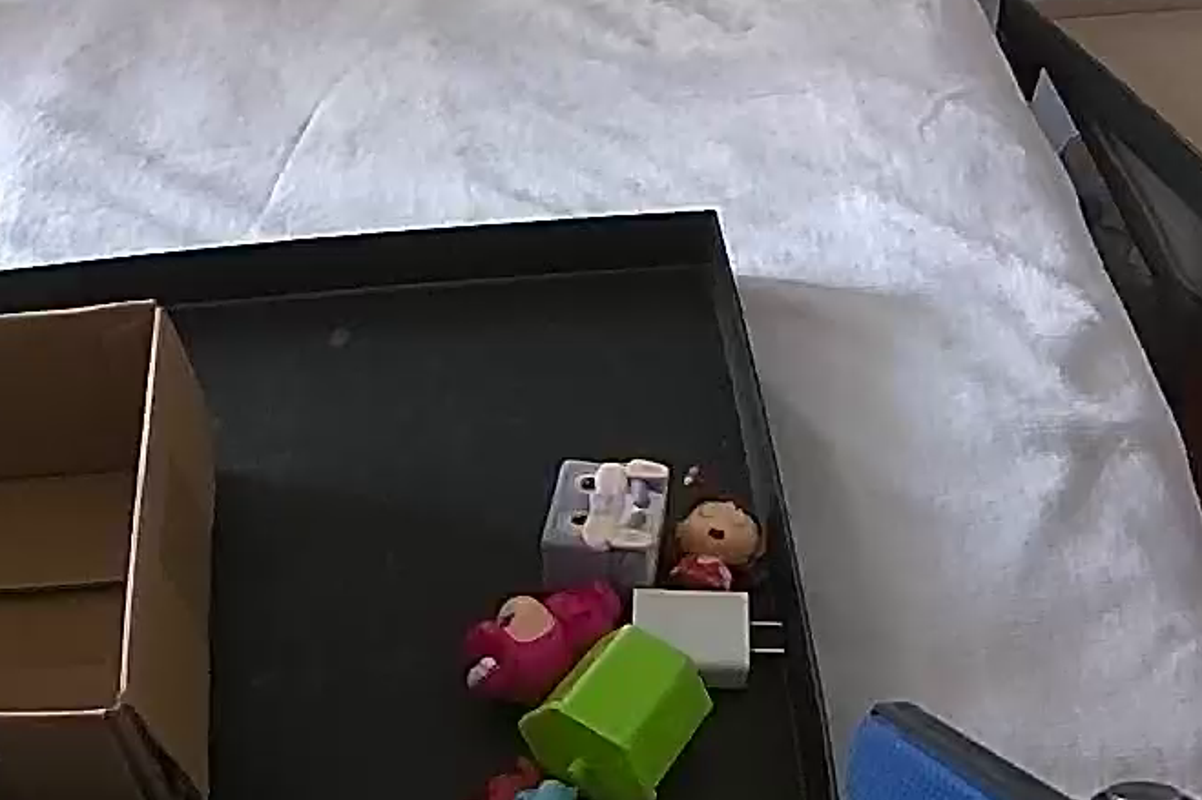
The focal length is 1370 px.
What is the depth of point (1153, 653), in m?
0.471
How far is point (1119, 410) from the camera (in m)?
0.554
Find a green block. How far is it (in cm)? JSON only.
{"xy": [615, 713], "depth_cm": 44.9}
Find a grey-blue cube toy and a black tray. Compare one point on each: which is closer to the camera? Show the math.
Grey-blue cube toy: pixel (601, 527), depth ≈ 51.4 cm
Black tray: pixel (476, 348), depth ≈ 63.8 cm
Compare the depths: 51.4 < 63.8
Closer to the camera: grey-blue cube toy
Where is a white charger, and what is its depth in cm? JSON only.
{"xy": [694, 635], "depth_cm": 49.9}
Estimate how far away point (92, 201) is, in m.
0.785
